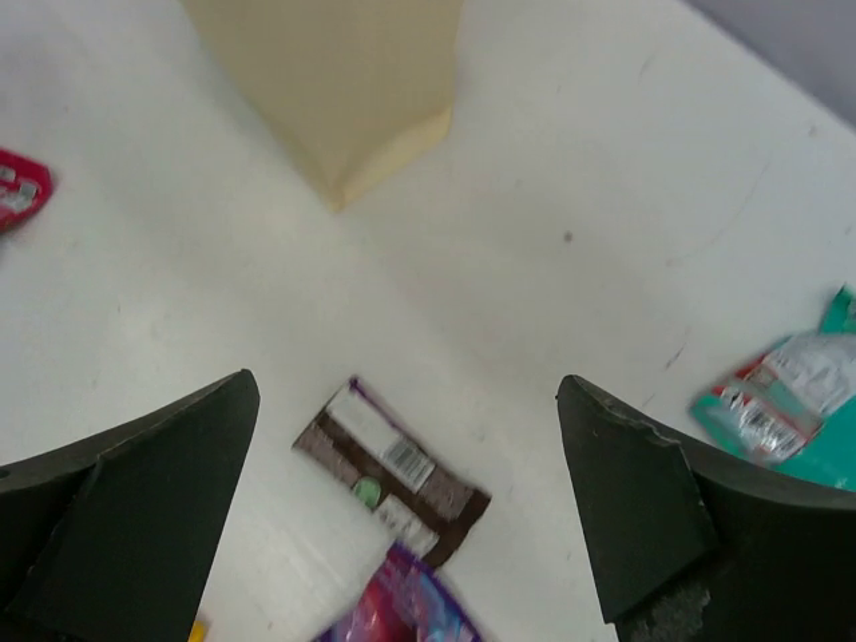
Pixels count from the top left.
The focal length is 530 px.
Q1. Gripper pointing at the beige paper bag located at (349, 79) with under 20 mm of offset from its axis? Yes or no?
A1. no

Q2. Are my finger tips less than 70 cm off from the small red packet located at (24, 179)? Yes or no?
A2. yes

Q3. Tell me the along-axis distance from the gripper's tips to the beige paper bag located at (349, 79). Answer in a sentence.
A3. The along-axis distance from the fingertips to the beige paper bag located at (349, 79) works out to 229 mm.

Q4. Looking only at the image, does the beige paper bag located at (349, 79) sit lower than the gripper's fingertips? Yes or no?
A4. No.

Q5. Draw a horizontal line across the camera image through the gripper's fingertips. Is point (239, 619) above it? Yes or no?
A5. No.

